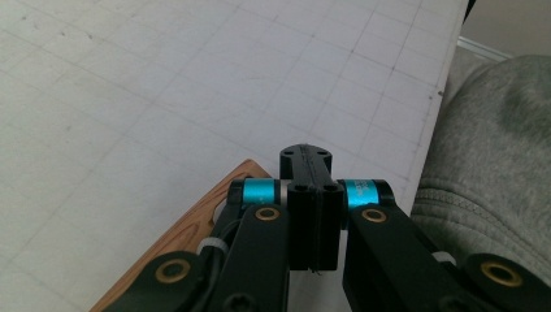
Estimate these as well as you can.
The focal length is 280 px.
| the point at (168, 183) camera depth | 11.5cm. |
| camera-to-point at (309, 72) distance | 14.7cm. |
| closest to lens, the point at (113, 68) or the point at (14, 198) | The point at (14, 198). |
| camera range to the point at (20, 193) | 11.0cm. |
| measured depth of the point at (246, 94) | 13.8cm. |
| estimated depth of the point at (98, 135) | 12.3cm. |
